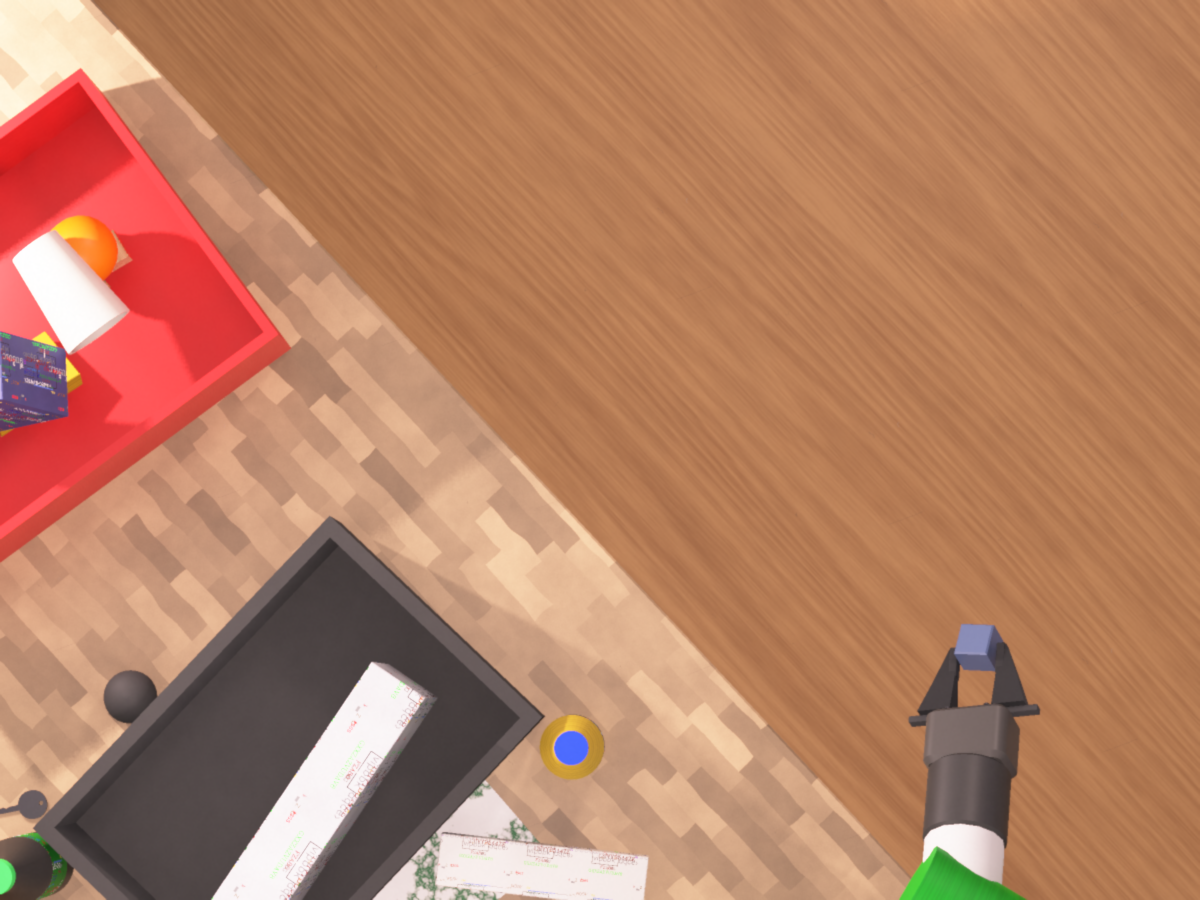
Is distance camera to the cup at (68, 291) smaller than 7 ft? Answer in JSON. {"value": false}
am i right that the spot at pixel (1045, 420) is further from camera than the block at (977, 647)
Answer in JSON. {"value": true}
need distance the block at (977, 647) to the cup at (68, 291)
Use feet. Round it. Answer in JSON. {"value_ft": 3}
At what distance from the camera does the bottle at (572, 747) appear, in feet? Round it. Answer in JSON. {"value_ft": 10}
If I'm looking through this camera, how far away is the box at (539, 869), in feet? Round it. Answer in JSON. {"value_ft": 10}
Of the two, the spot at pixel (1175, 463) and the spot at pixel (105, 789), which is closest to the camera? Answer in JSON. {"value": "spot at pixel (105, 789)"}
